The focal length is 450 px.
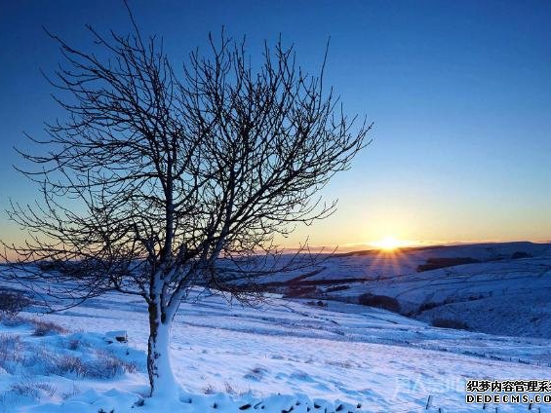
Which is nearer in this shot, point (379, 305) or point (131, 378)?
point (131, 378)

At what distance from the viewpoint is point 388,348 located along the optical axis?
93.9 feet

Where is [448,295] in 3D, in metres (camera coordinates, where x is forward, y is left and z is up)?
(65.88, -25.12, -12.99)

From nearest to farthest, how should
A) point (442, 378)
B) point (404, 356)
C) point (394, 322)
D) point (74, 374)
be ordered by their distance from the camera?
point (74, 374) → point (442, 378) → point (404, 356) → point (394, 322)

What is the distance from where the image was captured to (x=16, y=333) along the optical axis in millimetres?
14745

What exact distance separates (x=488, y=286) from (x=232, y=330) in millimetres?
50763

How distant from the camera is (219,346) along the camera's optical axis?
2149 cm

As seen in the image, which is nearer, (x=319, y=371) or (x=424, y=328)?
(x=319, y=371)

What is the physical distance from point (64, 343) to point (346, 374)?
8.66 metres

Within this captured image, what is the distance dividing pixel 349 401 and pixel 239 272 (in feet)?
15.2

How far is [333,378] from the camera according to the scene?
1372 centimetres

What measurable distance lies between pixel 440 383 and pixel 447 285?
6243cm

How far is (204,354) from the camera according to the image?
621 inches

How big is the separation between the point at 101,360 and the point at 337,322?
121ft

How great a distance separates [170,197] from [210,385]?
4.78 m

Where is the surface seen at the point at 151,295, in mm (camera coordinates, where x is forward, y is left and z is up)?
(8131, 2209, -1593)

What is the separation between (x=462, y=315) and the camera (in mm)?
55684

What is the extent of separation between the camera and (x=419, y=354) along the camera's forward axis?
2578 cm

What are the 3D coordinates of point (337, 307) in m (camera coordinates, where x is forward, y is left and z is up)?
(64.29, -8.84, -14.30)

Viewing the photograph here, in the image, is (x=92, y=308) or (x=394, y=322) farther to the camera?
(x=394, y=322)

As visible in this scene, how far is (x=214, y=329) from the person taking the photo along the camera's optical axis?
3060 centimetres

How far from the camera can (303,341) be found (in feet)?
91.0

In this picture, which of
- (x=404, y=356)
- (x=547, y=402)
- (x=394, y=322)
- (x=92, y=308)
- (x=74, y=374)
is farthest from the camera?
(x=394, y=322)
